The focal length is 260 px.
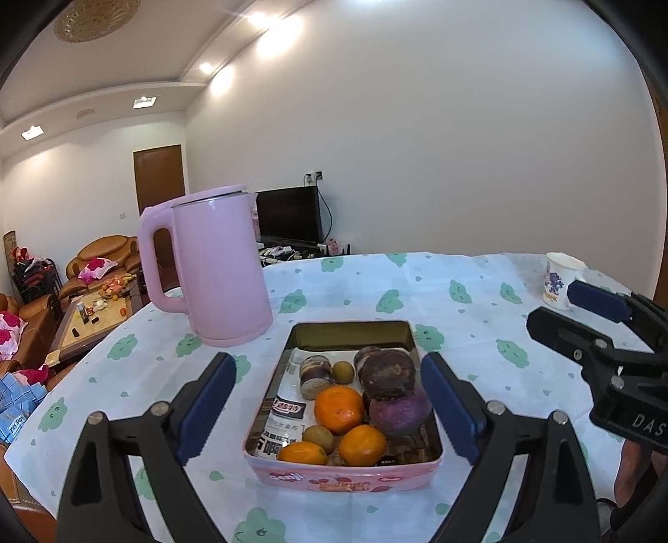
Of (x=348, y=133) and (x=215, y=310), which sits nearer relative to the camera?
(x=215, y=310)

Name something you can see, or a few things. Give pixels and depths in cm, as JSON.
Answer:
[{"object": "dark brown round fruit", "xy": [388, 374], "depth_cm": 16.6}, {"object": "pink rectangular tin", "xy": [342, 478], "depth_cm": 14.2}, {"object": "tall pink kettle", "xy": [213, 267], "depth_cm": 32.6}]

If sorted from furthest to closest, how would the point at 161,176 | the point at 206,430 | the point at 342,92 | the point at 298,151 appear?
the point at 161,176
the point at 298,151
the point at 342,92
the point at 206,430

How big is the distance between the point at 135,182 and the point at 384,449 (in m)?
4.491

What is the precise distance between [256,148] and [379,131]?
1.372m

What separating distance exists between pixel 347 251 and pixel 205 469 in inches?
65.42

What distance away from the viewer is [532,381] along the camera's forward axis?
0.222m

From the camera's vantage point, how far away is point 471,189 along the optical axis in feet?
3.885

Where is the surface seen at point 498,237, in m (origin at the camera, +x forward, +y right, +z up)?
(1.171, 0.950, 0.268)

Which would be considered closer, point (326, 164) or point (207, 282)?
point (207, 282)

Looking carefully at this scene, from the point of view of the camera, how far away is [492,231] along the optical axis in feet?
3.884

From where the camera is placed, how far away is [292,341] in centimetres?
31.5

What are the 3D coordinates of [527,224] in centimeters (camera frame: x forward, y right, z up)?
(103.0, 107.1, 32.8)

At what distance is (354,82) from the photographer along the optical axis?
1.356 m

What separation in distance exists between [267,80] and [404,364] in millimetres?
2680

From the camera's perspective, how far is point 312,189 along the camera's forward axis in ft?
5.802

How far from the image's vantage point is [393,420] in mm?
166

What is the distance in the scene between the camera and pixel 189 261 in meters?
0.318
